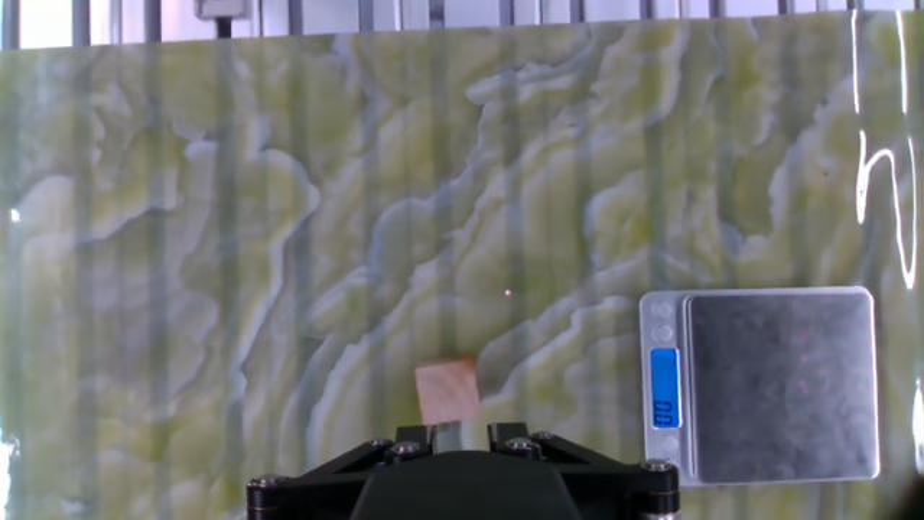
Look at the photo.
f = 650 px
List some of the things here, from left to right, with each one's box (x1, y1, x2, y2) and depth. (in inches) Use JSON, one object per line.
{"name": "wooden block", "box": [414, 357, 481, 425], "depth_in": 13.2}
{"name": "silver digital scale", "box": [640, 287, 879, 487], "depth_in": 13.9}

